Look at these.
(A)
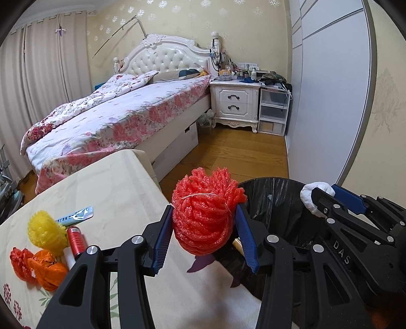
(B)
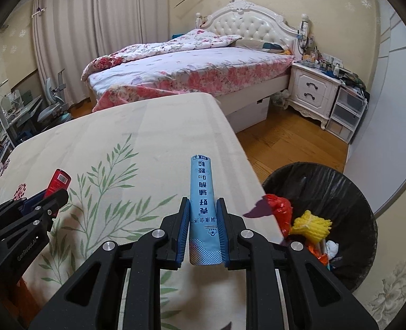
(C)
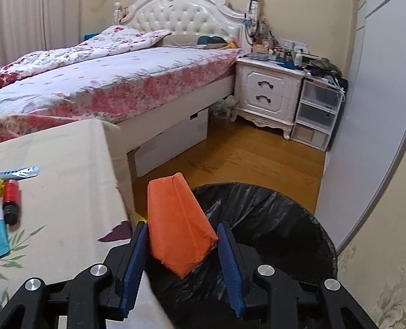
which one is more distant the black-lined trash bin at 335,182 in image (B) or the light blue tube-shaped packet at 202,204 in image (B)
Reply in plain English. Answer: Between the black-lined trash bin at 335,182 in image (B) and the light blue tube-shaped packet at 202,204 in image (B), the object deeper in the scene is the black-lined trash bin.
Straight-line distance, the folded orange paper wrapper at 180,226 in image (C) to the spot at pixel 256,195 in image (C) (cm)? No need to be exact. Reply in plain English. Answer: The direct distance between the folded orange paper wrapper at 180,226 in image (C) and the spot at pixel 256,195 in image (C) works out to 27 cm.
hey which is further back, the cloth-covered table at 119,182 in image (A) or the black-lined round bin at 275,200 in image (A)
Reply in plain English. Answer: Between the black-lined round bin at 275,200 in image (A) and the cloth-covered table at 119,182 in image (A), the one that lies farther from the camera is the black-lined round bin.
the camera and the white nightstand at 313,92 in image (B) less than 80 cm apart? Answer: No.
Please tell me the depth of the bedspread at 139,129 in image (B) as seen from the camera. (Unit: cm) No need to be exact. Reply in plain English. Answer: The z-distance from the camera to the bedspread at 139,129 in image (B) is 26 cm.
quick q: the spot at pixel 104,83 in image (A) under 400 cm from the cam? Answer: Yes.
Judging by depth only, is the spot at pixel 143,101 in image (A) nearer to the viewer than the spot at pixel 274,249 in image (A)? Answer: No.
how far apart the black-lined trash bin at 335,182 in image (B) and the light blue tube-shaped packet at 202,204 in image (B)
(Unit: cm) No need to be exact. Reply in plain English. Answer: Straight-line distance, the black-lined trash bin at 335,182 in image (B) to the light blue tube-shaped packet at 202,204 in image (B): 31 cm.
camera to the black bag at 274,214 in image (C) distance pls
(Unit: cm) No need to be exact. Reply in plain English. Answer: Relative to the camera, the black bag at 274,214 in image (C) sits at a depth of 35 cm.
